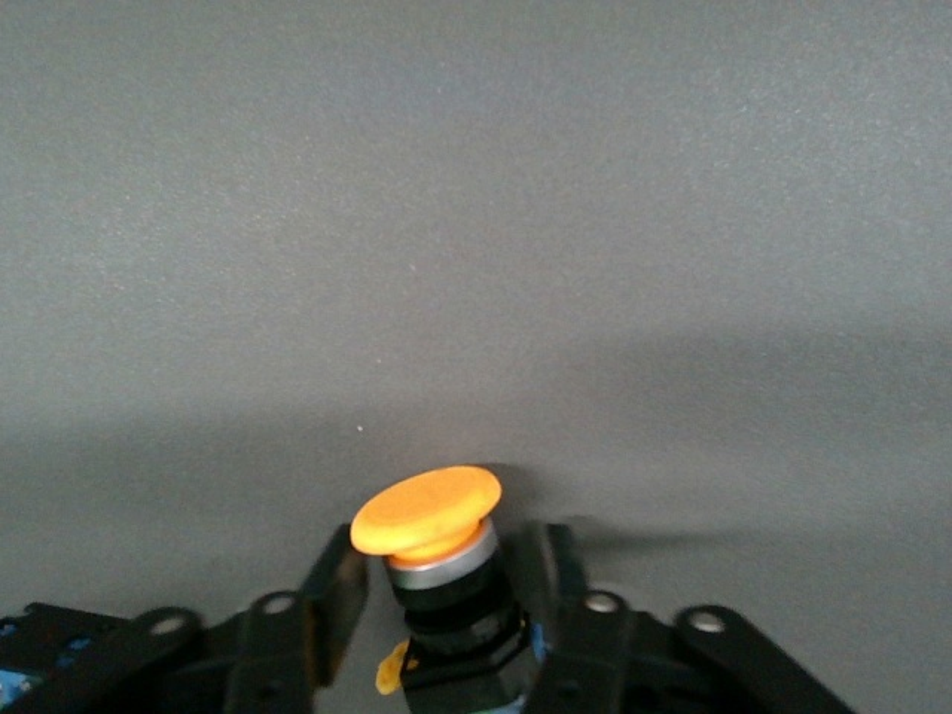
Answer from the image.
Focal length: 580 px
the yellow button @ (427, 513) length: 3.7 centimetres
